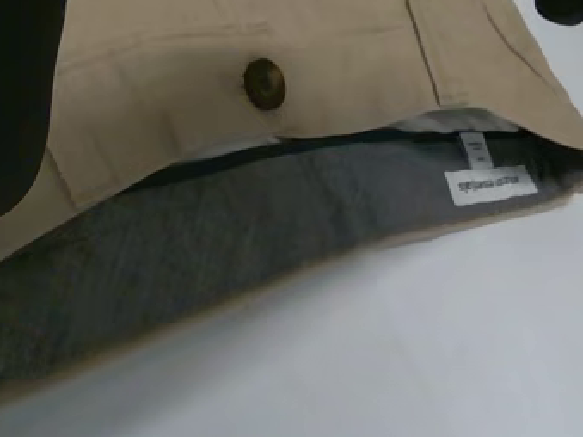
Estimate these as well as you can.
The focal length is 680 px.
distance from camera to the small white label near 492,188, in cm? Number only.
31.8
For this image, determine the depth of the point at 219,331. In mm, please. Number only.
207
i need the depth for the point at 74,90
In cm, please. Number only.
20.9
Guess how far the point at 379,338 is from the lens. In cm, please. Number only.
24.2
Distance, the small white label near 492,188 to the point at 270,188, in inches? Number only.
5.2
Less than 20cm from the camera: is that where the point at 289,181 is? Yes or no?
no
